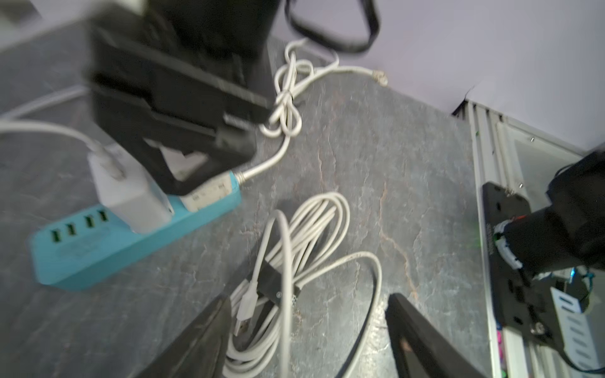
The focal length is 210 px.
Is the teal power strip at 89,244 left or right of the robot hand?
left
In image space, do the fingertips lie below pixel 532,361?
no
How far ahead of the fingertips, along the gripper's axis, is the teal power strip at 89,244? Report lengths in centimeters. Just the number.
6.8
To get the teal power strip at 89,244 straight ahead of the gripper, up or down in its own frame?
down
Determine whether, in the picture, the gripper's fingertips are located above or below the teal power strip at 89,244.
below
